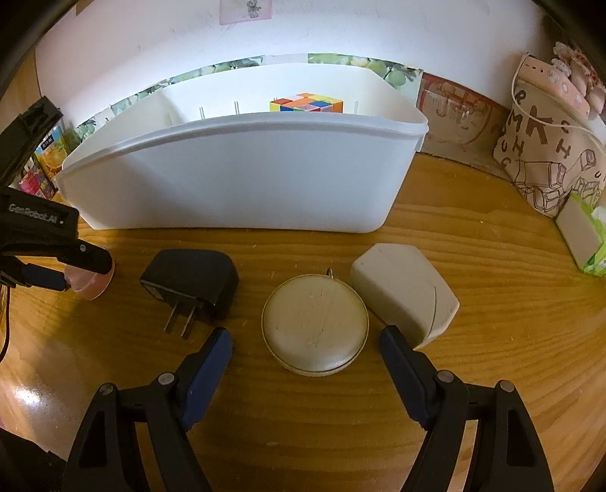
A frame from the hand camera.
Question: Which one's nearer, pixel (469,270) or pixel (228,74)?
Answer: pixel (469,270)

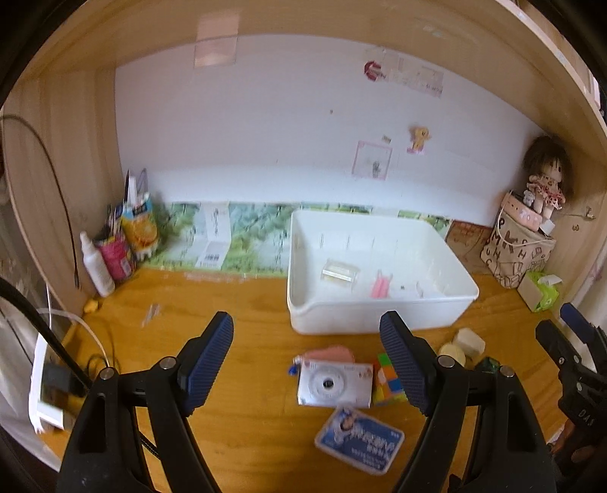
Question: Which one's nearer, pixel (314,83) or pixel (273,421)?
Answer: pixel (273,421)

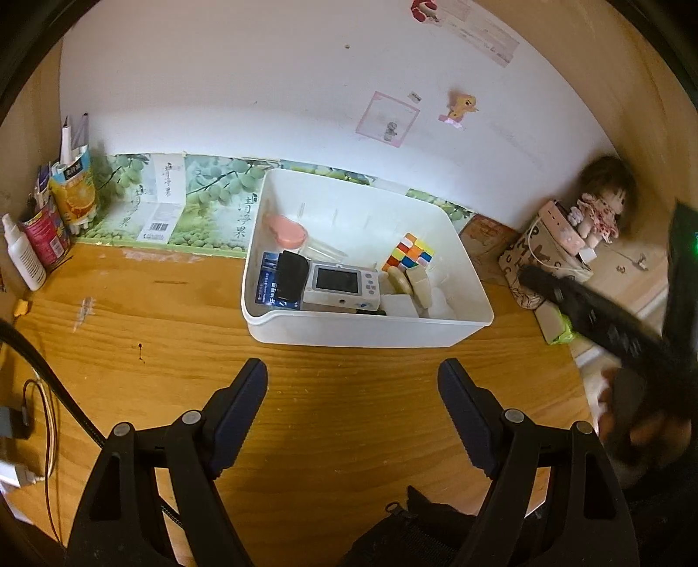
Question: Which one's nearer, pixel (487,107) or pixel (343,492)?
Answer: pixel (343,492)

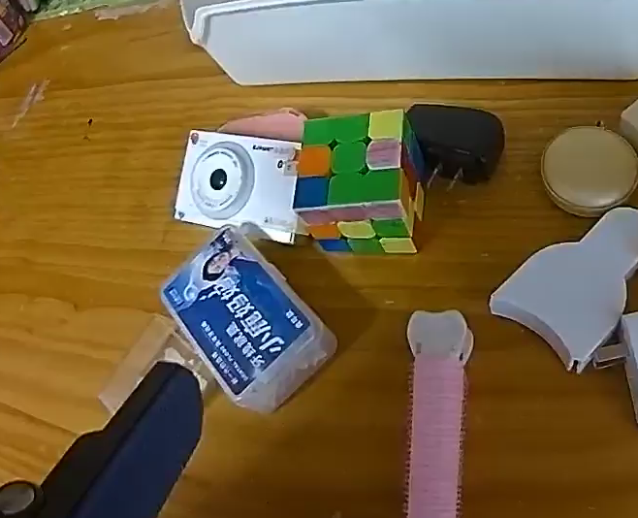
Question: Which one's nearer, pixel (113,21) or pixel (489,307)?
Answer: pixel (489,307)

